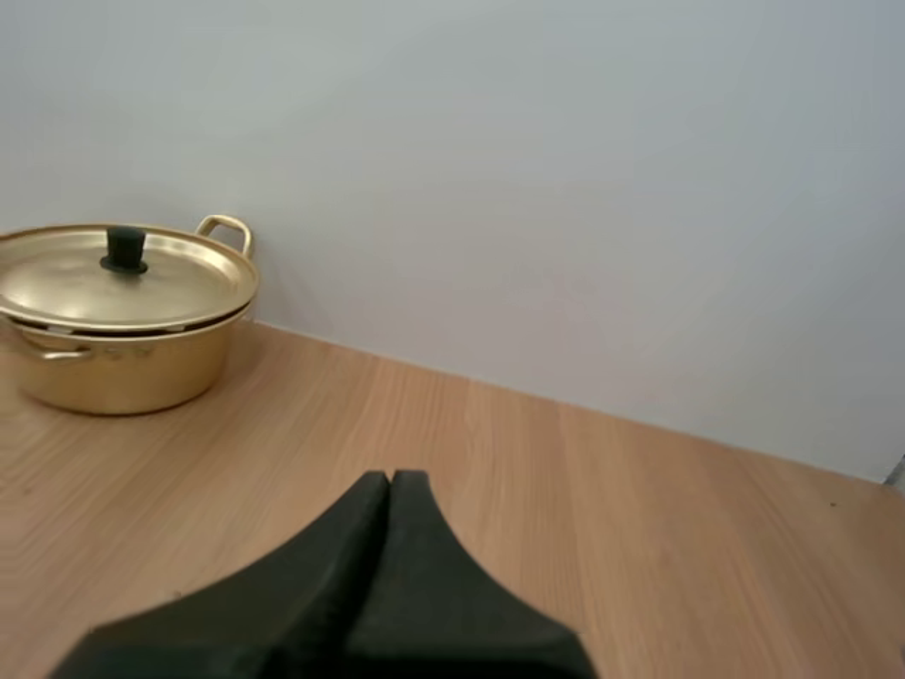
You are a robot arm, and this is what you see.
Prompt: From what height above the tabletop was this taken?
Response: It's 24.4 cm up.

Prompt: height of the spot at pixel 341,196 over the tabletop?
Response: It's 13.1 cm up.

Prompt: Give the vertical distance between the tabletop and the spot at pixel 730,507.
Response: It's 0.0 cm up.

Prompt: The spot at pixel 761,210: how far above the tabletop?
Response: It's 20.7 cm up.

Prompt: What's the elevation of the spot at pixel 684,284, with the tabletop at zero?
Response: Its height is 13.6 cm.

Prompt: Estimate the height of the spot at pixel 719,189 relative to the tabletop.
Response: It's 21.3 cm up.

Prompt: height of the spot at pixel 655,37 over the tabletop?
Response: Its height is 29.5 cm.

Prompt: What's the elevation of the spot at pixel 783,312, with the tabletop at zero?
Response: It's 13.5 cm up.

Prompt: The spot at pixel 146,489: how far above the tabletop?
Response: Its height is 0.0 cm.

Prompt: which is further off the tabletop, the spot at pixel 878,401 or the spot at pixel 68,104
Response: The spot at pixel 68,104 is higher.

